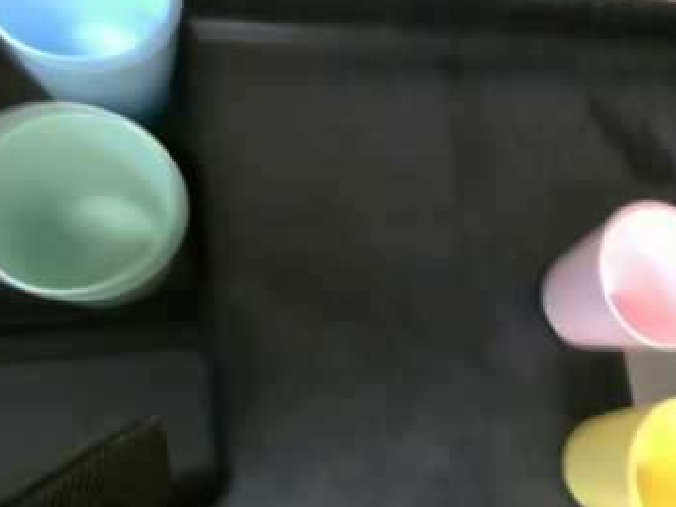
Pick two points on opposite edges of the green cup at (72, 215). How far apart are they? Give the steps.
Real size ≈ 7.9 cm
Opposite edges: (72, 102), (72, 302)
Apparent size = 302 − 102 = 200 px
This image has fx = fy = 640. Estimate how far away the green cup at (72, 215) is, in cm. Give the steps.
Distance = focal length × real size ÷ apparent size = 640 × 7.9 ÷ 200 = 25.3 cm
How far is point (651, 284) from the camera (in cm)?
36.5
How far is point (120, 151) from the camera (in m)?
0.257
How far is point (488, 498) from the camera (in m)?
0.360
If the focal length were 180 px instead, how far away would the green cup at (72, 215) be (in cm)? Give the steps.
Distance = focal length × real size ÷ apparent size = 180 × 7.9 ÷ 200 = 7.1 cm
